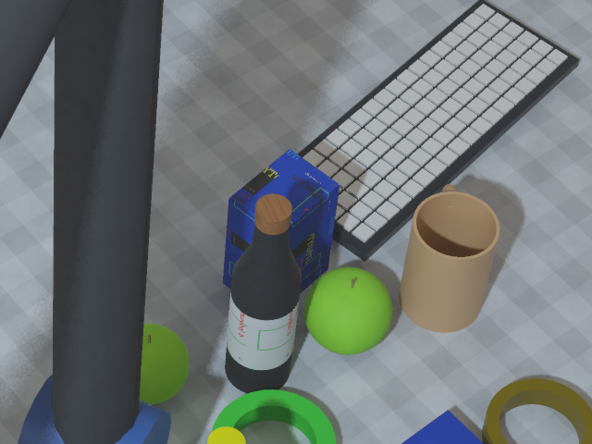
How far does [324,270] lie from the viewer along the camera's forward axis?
1.85 meters

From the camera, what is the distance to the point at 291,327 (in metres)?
1.71

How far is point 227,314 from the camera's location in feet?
5.96

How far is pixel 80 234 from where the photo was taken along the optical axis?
130.7 cm

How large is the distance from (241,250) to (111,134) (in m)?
0.56

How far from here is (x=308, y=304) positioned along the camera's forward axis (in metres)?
1.77

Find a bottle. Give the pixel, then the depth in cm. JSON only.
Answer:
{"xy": [264, 302], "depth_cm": 165.5}

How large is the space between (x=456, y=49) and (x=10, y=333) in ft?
1.87

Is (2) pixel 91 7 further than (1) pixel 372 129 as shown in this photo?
No

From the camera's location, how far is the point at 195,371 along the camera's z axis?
69.83 inches

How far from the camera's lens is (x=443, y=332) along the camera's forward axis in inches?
71.70

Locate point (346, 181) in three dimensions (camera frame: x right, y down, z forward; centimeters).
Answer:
(4.9, -3.9, 190.7)

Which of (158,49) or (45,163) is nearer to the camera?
(158,49)

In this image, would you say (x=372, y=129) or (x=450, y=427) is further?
(x=372, y=129)

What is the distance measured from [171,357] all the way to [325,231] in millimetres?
196

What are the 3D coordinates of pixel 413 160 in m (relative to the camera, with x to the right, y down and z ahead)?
(0.117, -0.061, 1.933)

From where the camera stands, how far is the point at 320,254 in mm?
1821

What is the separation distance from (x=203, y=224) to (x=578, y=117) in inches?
16.33
